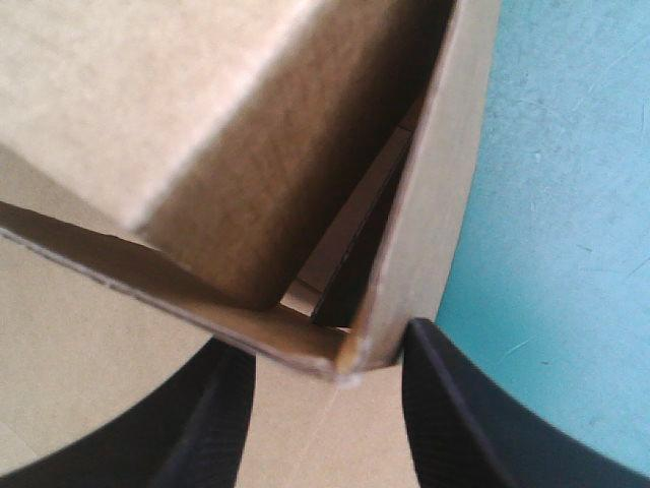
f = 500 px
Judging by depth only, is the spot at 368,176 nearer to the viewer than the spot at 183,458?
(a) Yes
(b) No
(b) No
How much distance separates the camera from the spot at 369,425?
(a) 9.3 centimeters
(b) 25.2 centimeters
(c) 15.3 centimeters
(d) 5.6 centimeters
(b) 25.2 centimeters
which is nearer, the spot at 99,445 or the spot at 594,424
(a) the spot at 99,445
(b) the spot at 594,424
(a) the spot at 99,445
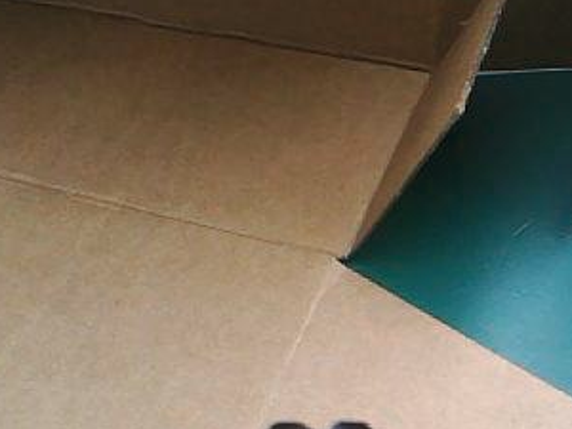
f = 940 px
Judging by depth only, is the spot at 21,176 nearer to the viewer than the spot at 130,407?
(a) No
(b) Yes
(a) No
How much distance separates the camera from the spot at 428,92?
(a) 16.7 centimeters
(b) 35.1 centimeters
(b) 35.1 centimeters
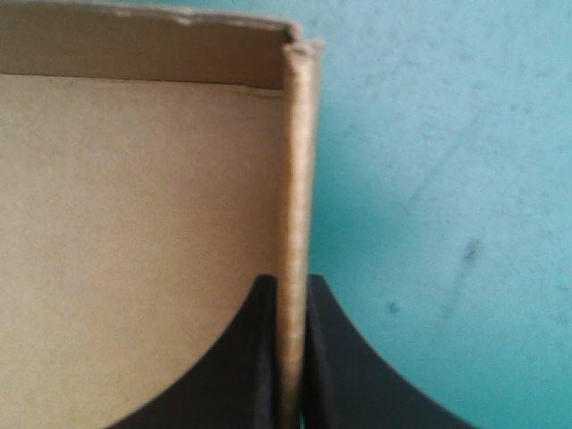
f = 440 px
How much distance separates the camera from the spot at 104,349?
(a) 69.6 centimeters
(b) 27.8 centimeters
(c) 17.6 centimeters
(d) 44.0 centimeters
(c) 17.6 centimeters
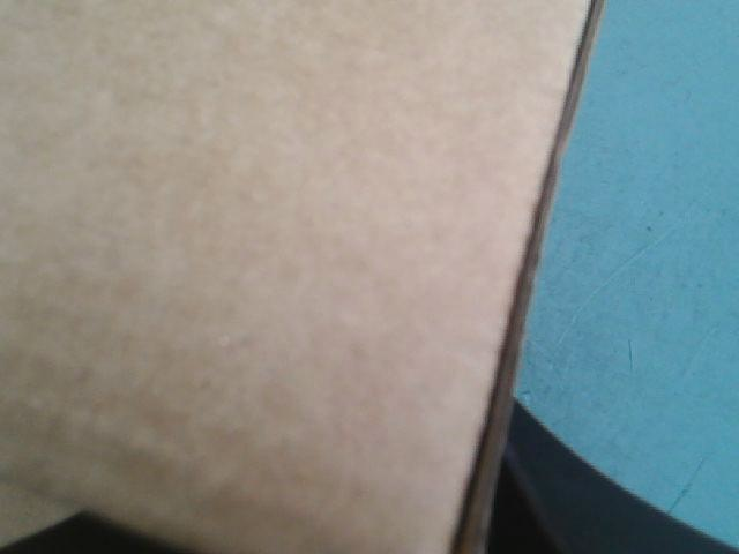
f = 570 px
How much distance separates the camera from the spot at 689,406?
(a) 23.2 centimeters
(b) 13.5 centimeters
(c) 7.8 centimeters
(a) 23.2 centimeters
